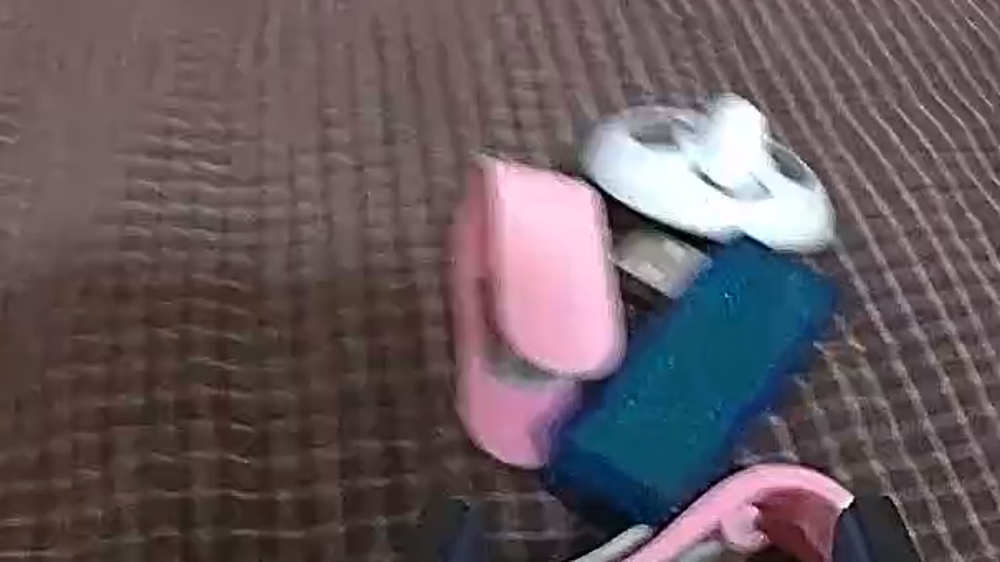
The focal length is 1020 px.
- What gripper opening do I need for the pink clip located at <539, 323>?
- 2.5cm
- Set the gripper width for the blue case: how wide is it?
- 2.1cm
